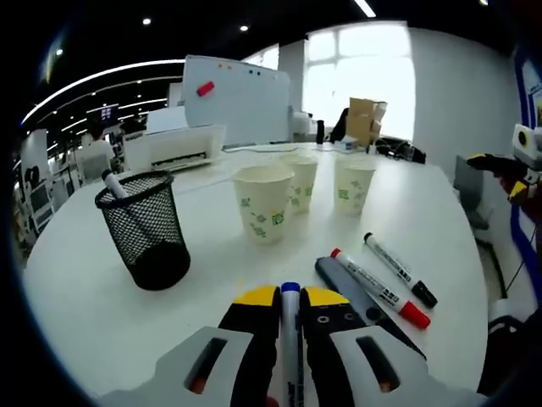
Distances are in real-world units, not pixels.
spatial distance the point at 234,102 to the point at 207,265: 112.7 cm.
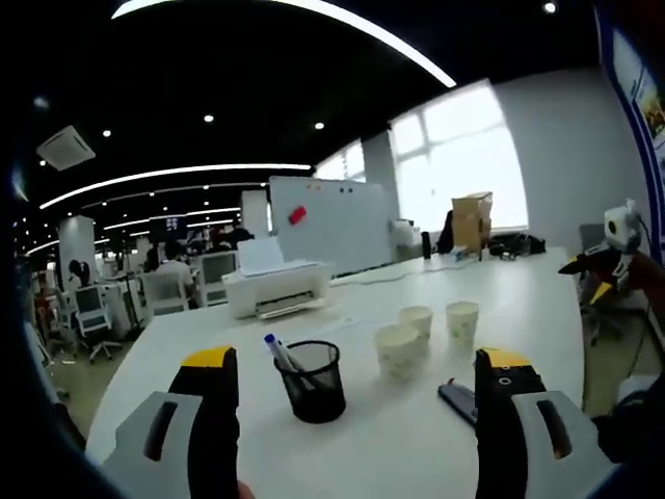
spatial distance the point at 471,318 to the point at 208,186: 555.8 cm.
